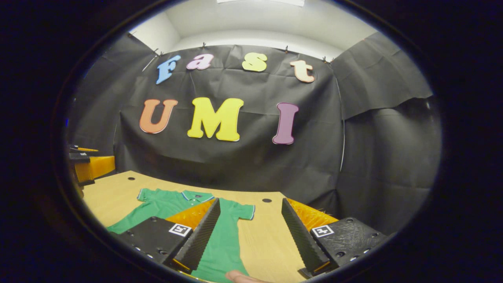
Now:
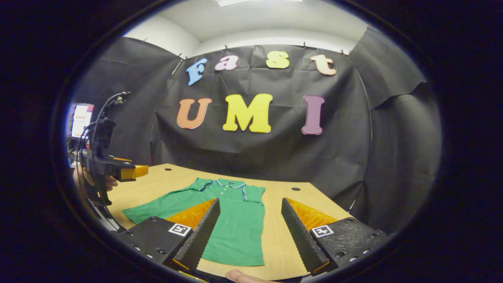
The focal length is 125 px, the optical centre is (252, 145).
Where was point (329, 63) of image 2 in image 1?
[308, 70]
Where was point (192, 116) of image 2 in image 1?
[156, 119]
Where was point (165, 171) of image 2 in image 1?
[128, 181]
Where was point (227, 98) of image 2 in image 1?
[194, 101]
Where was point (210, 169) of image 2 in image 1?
[174, 179]
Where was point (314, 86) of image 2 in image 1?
[289, 93]
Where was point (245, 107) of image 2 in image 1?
[213, 111]
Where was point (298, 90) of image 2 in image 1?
[271, 97]
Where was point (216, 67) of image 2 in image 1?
[188, 65]
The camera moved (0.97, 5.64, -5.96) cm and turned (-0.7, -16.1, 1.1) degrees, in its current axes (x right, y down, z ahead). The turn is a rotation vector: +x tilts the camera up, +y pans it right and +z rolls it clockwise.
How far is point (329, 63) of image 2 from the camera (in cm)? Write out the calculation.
In image 1: (308, 70)
Lens distortion: too large to triangulate
Depth ~ 70.9 cm
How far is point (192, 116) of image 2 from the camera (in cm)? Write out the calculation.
In image 1: (156, 119)
Lens distortion: too large to triangulate
Depth ~ 93.6 cm
